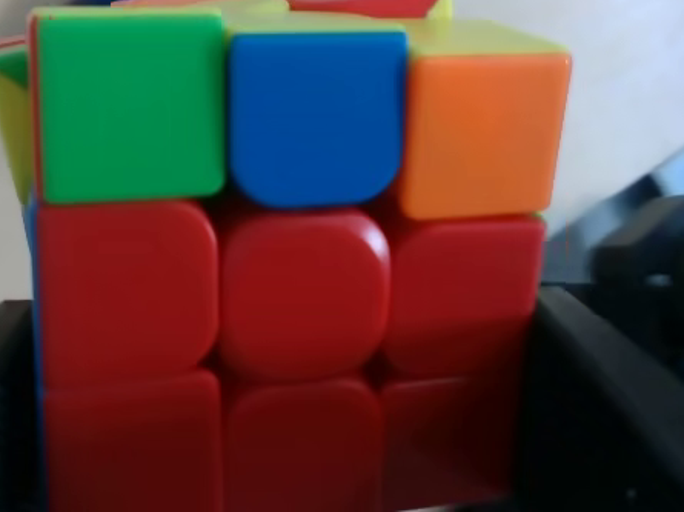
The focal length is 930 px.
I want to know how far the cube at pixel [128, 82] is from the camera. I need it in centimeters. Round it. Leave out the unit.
8
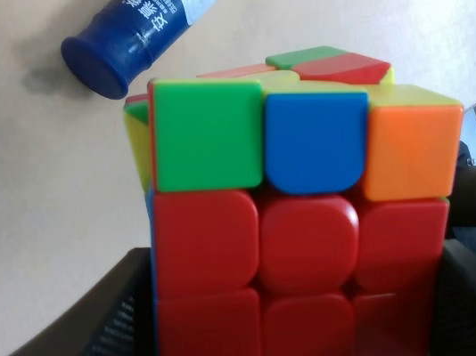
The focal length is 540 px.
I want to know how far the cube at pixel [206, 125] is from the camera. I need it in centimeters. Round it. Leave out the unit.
8
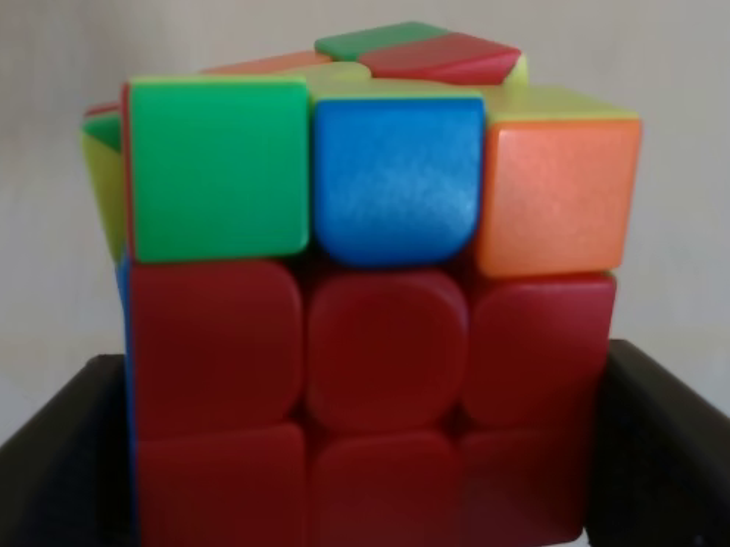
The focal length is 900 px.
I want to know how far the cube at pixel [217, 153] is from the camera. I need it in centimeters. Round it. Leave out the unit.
8
